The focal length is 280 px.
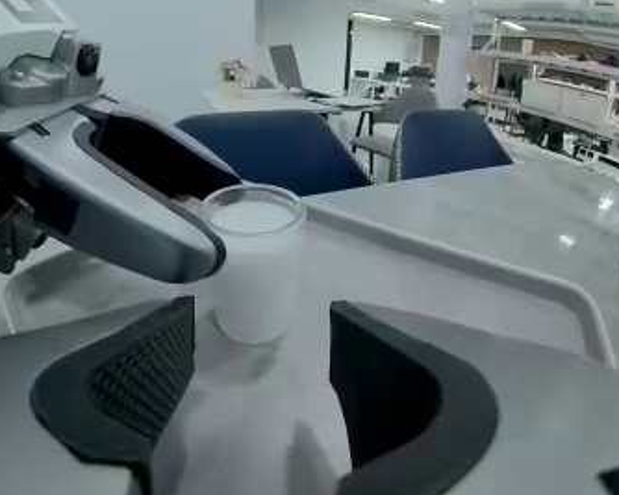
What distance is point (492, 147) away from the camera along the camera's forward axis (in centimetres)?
63.0

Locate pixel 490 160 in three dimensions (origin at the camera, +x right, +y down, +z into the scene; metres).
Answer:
(0.448, -0.185, 0.621)

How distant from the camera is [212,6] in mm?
1831

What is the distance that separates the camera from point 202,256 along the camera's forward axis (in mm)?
113

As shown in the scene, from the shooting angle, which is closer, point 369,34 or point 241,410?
point 241,410

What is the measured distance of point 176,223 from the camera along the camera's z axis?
10.7cm

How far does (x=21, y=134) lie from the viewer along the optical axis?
0.069 metres

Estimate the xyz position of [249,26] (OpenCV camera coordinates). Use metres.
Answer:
(-0.529, -2.110, 2.106)

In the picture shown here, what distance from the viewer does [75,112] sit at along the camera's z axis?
0.100 metres

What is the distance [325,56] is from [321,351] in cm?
589.6

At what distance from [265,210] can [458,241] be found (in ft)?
0.829

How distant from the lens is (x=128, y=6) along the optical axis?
1.499 metres

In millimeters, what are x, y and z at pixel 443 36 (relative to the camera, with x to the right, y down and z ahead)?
(1402, -1905, 2122)

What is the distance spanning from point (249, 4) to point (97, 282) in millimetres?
2932

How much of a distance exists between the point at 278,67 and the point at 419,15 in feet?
18.323

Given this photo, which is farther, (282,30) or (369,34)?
(369,34)

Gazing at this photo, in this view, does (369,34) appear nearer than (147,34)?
No

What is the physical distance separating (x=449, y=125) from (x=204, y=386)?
0.681 m

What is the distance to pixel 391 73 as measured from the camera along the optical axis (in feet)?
17.920

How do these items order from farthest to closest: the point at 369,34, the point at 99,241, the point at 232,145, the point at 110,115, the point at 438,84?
the point at 369,34 > the point at 438,84 > the point at 232,145 > the point at 110,115 > the point at 99,241

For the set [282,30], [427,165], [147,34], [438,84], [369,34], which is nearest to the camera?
[427,165]

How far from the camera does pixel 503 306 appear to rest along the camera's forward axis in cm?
20.8

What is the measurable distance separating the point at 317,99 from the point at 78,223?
1.261 metres
